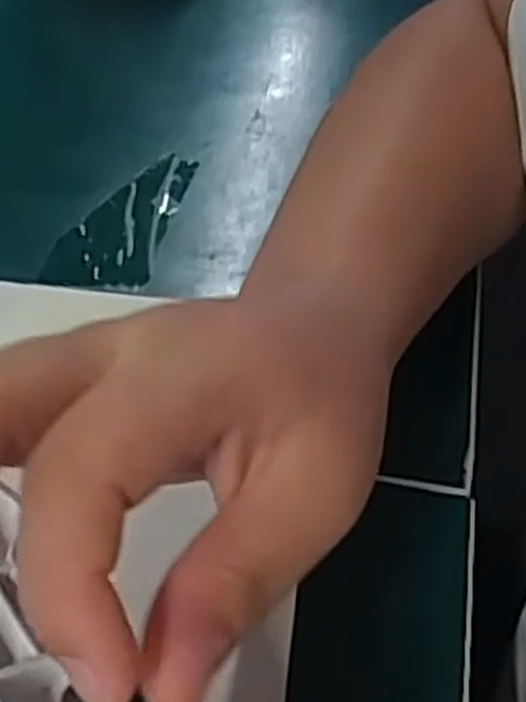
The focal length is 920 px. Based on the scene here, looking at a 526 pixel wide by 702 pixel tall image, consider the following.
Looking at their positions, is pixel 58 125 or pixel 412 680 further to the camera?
pixel 58 125

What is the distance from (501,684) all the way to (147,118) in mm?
314

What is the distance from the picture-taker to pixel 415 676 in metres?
0.31

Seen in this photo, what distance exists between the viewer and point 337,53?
475 millimetres

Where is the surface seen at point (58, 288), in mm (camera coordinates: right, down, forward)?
(-82, -25, 366)

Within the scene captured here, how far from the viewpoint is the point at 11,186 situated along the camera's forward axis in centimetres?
40.1

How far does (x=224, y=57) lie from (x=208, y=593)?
0.36m

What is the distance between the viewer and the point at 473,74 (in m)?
0.30

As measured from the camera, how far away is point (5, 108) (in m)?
0.44

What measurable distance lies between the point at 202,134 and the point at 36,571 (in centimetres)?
31.6

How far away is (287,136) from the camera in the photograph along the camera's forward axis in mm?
427

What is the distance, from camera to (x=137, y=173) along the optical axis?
411 millimetres

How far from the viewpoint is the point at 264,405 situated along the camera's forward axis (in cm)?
17.4

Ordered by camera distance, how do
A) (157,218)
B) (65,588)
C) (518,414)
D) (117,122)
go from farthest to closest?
(518,414) > (117,122) > (157,218) > (65,588)

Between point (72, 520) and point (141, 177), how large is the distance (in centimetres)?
28.5

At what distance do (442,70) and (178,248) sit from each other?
13.3 cm

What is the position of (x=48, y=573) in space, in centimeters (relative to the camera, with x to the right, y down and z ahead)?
(-3.3, 3.4, 14.4)

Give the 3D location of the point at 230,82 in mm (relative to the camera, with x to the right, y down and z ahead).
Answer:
(-16, -134, 455)

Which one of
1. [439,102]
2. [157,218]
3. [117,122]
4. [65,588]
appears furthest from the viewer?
[117,122]

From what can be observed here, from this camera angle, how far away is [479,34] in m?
0.32

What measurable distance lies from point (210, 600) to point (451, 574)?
0.17 meters

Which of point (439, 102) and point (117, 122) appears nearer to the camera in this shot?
point (439, 102)

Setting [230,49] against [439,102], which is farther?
[230,49]
